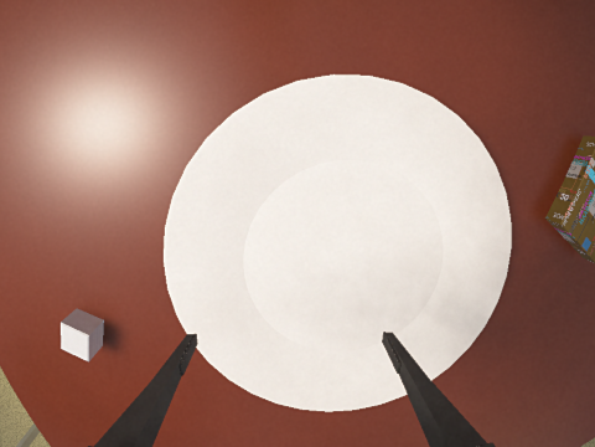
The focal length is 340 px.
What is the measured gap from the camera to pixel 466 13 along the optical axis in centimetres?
19.5

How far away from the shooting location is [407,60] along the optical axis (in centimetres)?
20.5

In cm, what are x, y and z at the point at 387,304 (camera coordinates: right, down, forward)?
(6.7, 6.0, 24.1)

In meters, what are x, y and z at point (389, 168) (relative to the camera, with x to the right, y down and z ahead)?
(0.062, -0.037, 0.218)

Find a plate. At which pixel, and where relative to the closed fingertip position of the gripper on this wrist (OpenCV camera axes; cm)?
(336,241), offset (3.0, -4.4, 7.3)

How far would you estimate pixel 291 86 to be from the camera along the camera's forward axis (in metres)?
0.192

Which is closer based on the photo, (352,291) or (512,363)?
(352,291)

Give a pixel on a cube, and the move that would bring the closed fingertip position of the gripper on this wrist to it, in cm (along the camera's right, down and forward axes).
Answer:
(82, 334), offset (-16.4, 3.1, 6.1)

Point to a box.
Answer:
(590, 199)

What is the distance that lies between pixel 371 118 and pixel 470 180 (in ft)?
0.268

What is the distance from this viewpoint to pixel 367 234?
22.8 cm

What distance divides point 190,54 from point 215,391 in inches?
10.52

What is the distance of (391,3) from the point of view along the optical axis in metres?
0.195

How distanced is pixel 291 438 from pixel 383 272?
0.614ft

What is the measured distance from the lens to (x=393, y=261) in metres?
0.233

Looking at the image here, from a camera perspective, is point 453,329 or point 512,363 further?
point 512,363

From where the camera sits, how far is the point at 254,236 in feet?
0.745

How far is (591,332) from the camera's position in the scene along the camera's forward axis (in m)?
0.266

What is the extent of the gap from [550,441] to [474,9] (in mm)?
523
